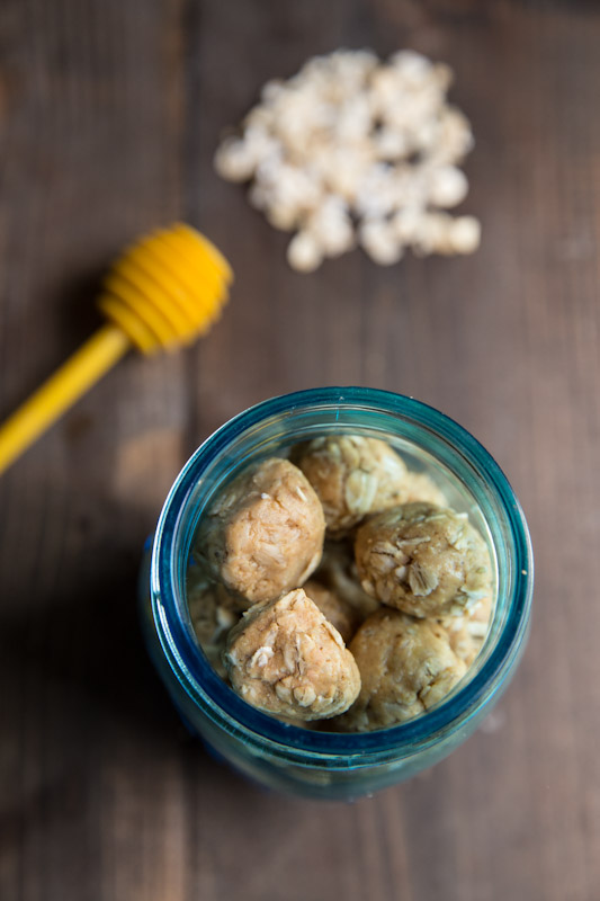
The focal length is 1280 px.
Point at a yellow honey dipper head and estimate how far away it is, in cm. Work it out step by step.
Pixel: (167, 288)
Edge pixels: (118, 327), (216, 249)
Span in pixels = √((216 − 118)² + (327 − 249)²) = 125 px
Real span ≈ 4.0 cm
Depth = focal length × real span ÷ span in pixels = 1280 × 4.0 ÷ 125 = 41.0 cm
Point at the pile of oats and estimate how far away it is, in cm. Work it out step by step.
Pixel: (357, 159)
Edge pixels: (226, 139), (465, 177)
Span in pixels = √((465 − 226)² + (177 − 139)²) = 242 px
Real span ≈ 8.2 cm
Depth = focal length × real span ÷ span in pixels = 1280 × 8.2 ÷ 242 = 43.4 cm
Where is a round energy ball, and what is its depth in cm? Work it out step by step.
Pixel: (263, 532)
Edge pixels: (238, 591), (293, 464)
Span in pixels = √((293 − 238)² + (591 − 464)²) = 138 px
Real span ≈ 3.2 cm
Depth = focal length × real span ÷ span in pixels = 1280 × 3.2 ÷ 138 = 29.7 cm
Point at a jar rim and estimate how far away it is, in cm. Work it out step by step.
Pixel: (293, 734)
Edge pixels: (178, 677), (512, 491)
Span in pixels = √((512 − 178)² + (677 − 491)²) = 382 px
Real span ≈ 8.4 cm
Depth = focal length × real span ÷ span in pixels = 1280 × 8.4 ÷ 382 = 28.1 cm
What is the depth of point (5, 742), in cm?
39.0
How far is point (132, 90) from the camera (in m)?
0.44
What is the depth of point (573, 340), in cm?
42.5
